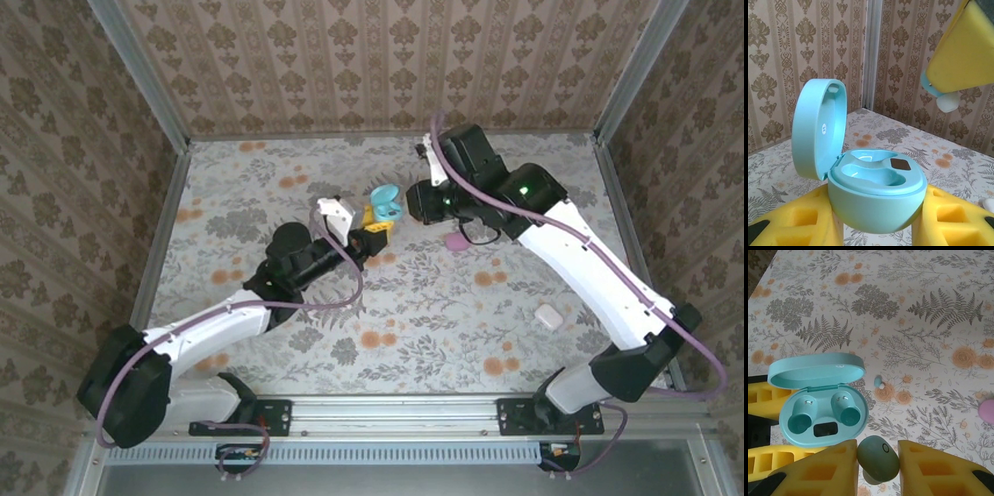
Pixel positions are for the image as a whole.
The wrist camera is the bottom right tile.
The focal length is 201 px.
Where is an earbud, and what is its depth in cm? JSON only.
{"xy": [877, 454], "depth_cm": 8.3}
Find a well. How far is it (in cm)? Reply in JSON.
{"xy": [847, 415], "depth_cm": 14.0}
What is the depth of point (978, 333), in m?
0.401
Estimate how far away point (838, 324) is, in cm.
49.3
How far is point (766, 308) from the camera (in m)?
0.570
